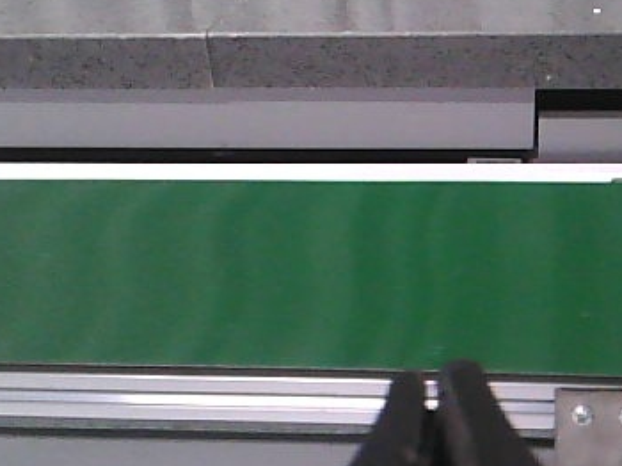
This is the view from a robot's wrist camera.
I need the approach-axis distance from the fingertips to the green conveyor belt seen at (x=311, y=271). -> Approx. 230 millimeters.
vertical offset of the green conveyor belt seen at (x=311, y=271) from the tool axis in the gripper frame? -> 86 millimeters down.
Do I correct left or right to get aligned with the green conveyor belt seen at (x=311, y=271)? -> Left.
